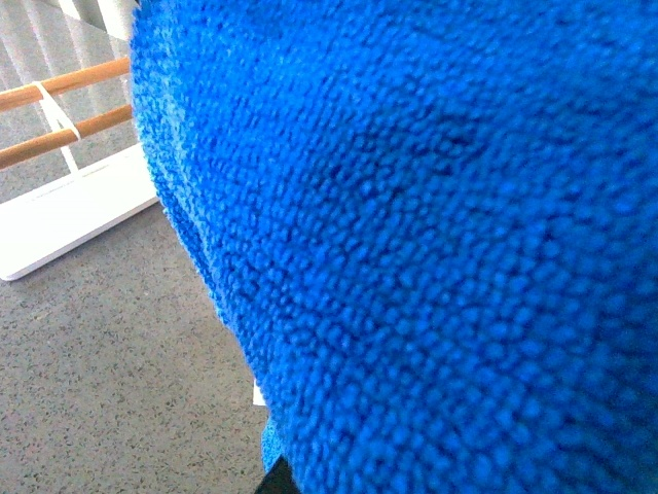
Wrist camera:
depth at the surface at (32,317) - 0.37 m
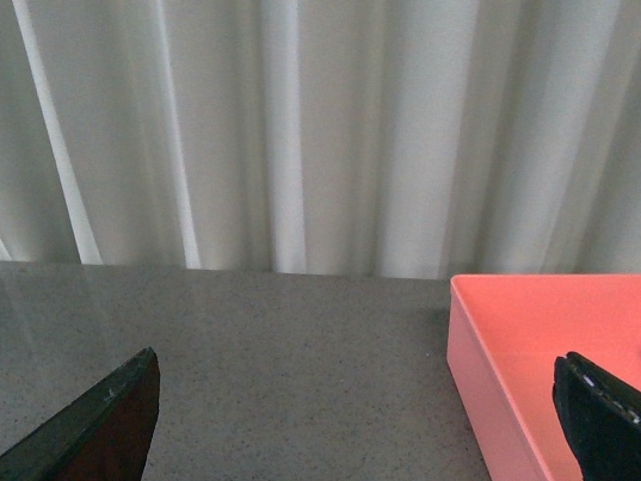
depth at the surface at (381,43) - 0.57 m
